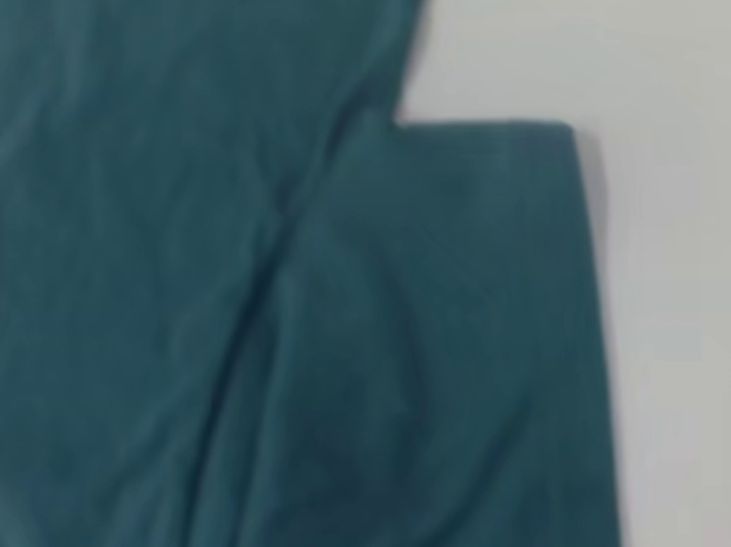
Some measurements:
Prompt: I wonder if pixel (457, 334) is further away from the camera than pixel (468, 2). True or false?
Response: False

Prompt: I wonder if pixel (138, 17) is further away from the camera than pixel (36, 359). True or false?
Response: True

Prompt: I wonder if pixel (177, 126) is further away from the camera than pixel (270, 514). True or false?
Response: True

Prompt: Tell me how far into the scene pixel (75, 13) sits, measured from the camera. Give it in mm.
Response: Measured from the camera, pixel (75, 13) is 414 mm away.

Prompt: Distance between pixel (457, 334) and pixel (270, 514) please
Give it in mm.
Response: A string stretched from pixel (457, 334) to pixel (270, 514) would measure 81 mm.

